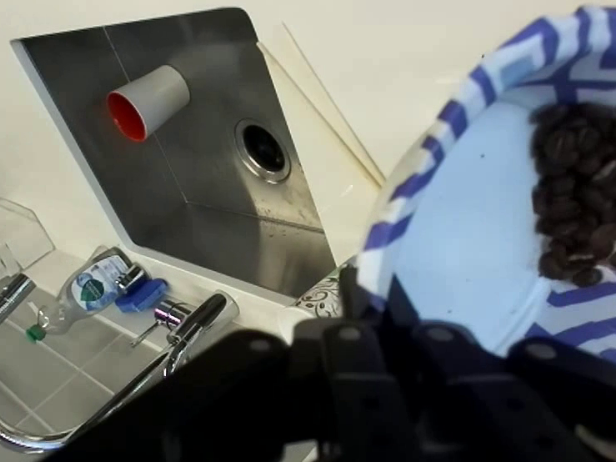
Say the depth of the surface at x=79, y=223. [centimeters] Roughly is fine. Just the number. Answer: 120
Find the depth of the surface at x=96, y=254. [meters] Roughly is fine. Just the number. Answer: 1.13
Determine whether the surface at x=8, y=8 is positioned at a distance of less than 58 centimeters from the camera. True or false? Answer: False.
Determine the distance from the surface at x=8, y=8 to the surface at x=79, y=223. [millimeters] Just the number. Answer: 465
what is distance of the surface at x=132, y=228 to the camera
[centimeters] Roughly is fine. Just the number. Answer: 113
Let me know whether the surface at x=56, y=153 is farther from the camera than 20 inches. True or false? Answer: True.
